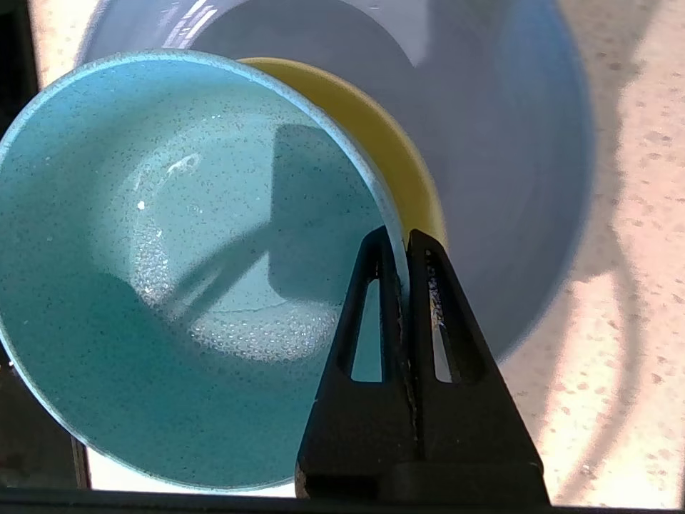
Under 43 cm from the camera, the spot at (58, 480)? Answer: Yes.
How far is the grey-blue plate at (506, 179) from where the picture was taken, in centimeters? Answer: 17.5 cm.
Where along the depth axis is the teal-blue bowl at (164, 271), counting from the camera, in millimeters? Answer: 166 mm.
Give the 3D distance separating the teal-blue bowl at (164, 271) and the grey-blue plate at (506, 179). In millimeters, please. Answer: 131 mm.
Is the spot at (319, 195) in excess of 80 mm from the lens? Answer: Yes.
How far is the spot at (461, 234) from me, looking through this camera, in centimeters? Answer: 18.5 cm.
